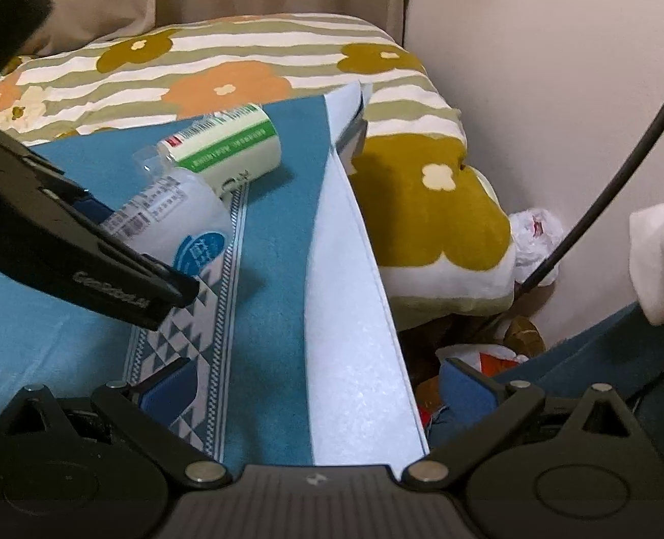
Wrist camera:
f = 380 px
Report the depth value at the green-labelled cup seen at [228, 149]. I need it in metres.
About 0.256 metres from the camera.

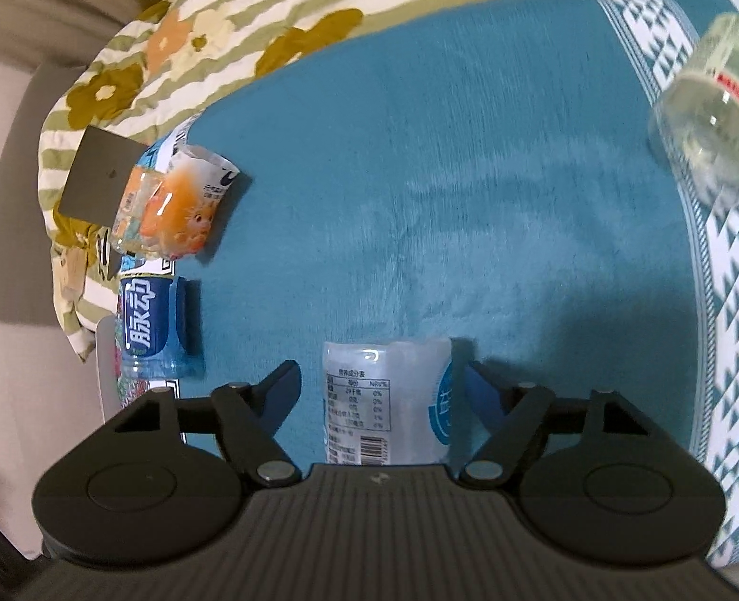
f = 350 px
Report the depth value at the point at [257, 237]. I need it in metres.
About 0.245 metres from the camera.

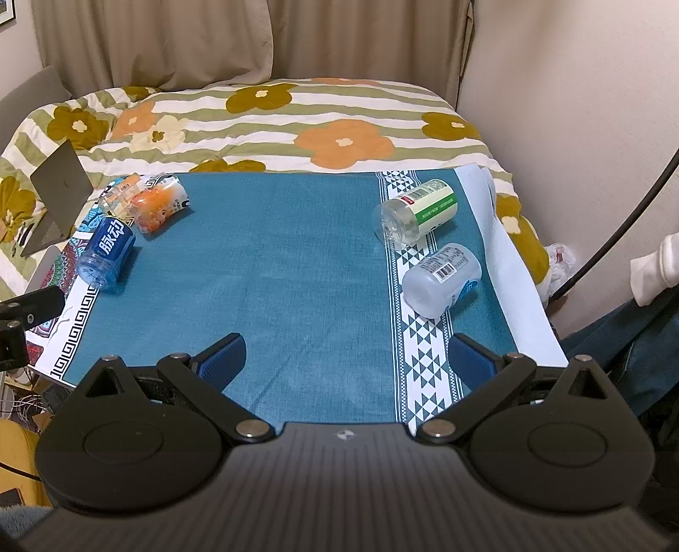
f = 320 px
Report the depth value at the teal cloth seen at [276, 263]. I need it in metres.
About 0.378 metres from the camera.

